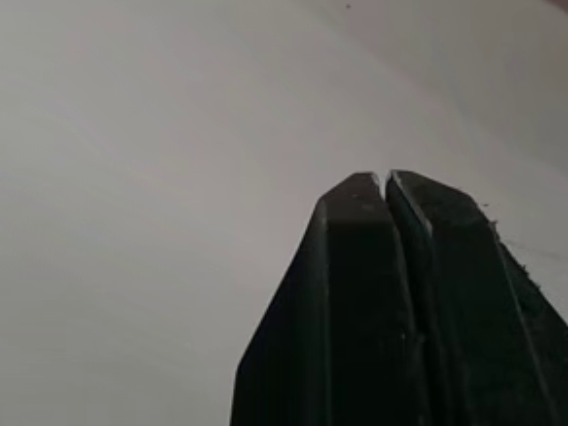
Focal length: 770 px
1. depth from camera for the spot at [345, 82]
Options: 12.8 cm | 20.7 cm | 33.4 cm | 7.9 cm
20.7 cm
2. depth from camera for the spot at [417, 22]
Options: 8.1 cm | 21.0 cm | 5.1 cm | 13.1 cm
21.0 cm
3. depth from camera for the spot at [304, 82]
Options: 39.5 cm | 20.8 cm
20.8 cm
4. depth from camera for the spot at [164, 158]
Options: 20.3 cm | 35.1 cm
20.3 cm
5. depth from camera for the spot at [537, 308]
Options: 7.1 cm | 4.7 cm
7.1 cm
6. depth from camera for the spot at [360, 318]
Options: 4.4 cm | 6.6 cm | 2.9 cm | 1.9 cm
6.6 cm
